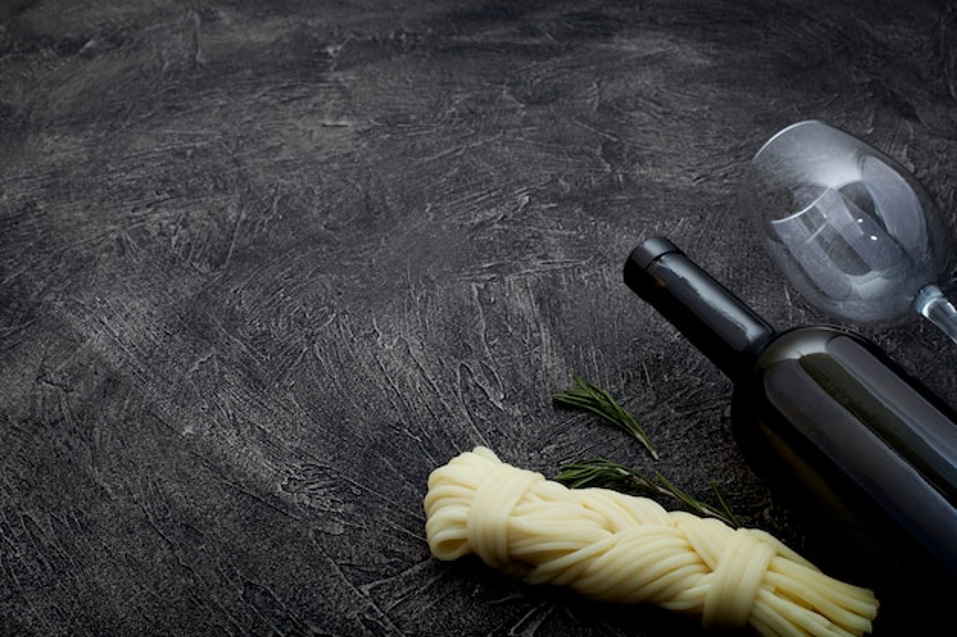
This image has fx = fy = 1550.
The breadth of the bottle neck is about 30 millimeters.
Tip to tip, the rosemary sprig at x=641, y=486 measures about 98 millimeters.
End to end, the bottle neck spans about 81 millimeters.
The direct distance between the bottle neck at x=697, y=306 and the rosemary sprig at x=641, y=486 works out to 103 millimeters.
